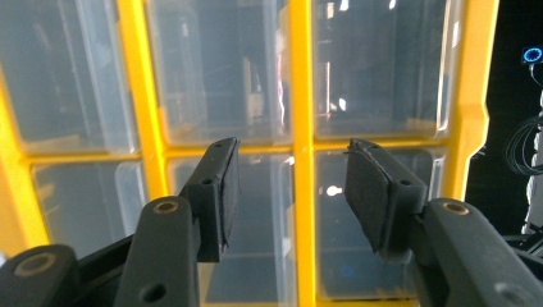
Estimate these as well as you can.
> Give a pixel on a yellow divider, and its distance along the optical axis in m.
[301, 160], 0.173 metres
